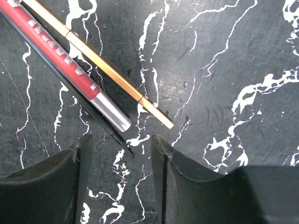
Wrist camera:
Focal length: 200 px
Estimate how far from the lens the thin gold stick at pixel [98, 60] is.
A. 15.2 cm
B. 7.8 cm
A
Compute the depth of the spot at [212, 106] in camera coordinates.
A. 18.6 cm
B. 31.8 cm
A
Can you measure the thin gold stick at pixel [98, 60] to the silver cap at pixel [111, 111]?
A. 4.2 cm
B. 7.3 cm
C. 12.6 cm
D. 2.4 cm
A
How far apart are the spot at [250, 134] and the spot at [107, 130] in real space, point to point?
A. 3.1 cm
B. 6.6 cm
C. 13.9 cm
C
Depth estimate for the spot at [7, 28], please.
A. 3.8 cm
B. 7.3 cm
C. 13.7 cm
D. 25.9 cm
C
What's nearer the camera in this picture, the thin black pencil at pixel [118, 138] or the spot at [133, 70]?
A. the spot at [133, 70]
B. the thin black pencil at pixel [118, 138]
A
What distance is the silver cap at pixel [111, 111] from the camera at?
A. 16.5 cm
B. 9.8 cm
A
